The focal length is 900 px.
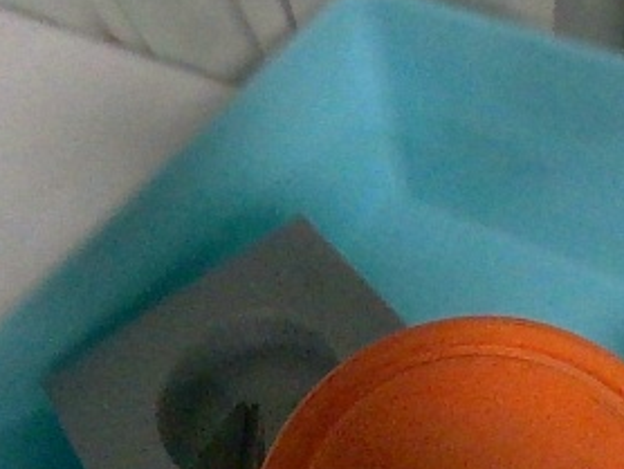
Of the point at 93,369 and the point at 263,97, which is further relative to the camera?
the point at 263,97

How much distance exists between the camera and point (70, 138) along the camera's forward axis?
445 mm

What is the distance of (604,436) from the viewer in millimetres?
83

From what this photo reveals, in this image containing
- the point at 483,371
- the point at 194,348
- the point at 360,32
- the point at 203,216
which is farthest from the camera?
the point at 360,32

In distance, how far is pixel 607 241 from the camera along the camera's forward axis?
316 millimetres

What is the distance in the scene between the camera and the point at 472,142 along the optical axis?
32.2cm

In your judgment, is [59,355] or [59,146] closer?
[59,355]

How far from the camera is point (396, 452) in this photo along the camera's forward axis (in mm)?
84

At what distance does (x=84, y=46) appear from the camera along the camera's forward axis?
48.8cm

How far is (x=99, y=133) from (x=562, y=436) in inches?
15.23

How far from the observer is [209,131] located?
274 mm

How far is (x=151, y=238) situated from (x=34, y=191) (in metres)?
0.179

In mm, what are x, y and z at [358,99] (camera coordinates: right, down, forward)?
(17, -50, 328)

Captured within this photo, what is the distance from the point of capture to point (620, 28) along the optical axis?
0.932 ft

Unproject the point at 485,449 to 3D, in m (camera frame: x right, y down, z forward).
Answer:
(0.016, 0.020, 0.084)

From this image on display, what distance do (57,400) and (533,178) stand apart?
6.91 inches

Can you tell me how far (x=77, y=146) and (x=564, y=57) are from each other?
25.8cm

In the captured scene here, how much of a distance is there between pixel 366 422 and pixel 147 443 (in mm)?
156

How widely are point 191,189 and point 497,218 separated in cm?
12.8

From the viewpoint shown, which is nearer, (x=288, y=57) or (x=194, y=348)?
(x=194, y=348)

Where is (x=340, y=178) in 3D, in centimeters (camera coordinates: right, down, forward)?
(1.1, -2.1, 33.9)

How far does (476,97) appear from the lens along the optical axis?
303 mm

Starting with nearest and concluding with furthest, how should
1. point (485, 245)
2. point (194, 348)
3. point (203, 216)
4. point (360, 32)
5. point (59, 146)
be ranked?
1. point (194, 348)
2. point (203, 216)
3. point (360, 32)
4. point (485, 245)
5. point (59, 146)
